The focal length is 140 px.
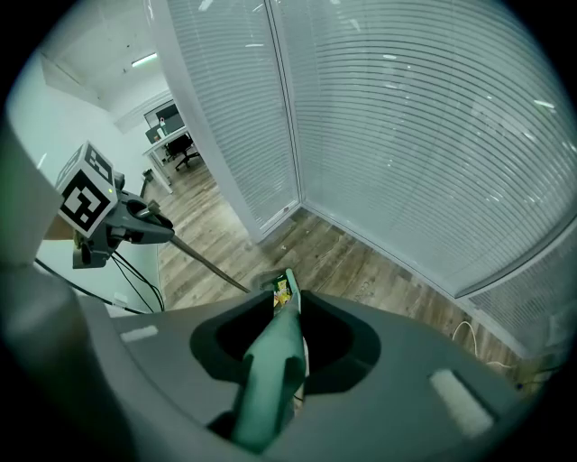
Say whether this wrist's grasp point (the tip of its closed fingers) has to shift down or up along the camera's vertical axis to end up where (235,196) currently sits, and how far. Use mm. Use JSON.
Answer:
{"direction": "up", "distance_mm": 200}

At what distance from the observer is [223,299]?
2.349 ft

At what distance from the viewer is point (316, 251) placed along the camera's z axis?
82.2cm

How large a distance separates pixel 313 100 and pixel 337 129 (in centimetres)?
16.9

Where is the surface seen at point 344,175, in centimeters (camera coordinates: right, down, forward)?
(28.5, -25.9, 63.5)

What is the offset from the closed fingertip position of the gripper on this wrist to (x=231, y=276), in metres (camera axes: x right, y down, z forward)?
(-0.352, 0.260, 0.694)

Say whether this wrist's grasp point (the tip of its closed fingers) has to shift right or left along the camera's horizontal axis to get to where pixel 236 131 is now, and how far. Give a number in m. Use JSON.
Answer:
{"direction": "left", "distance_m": 0.207}

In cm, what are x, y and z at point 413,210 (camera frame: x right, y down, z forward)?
(53.9, -7.1, 46.5)

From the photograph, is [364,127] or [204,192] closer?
[364,127]

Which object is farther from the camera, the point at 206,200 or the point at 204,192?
the point at 204,192

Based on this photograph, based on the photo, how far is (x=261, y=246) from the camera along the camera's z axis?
905 millimetres

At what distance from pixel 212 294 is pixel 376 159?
1.116 m

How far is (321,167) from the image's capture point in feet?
2.329

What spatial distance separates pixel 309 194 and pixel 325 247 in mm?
393

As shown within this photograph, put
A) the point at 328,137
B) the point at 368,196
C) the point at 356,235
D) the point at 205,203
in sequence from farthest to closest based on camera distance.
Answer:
the point at 205,203 > the point at 356,235 > the point at 368,196 > the point at 328,137

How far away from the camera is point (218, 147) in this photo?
0.446 metres

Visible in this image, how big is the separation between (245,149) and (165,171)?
3679 mm

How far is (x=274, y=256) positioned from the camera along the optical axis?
84.5 cm

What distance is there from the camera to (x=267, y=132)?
582 mm

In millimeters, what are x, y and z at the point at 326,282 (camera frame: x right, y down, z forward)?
(210, 303, 697)

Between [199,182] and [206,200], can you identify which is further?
[199,182]

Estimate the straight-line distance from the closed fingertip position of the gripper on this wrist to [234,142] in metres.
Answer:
0.618

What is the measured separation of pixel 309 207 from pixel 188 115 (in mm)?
883

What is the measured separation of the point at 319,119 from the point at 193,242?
1.240 m

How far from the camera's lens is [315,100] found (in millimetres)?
457

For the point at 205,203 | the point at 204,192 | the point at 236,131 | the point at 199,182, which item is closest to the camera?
the point at 236,131

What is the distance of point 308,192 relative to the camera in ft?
3.112
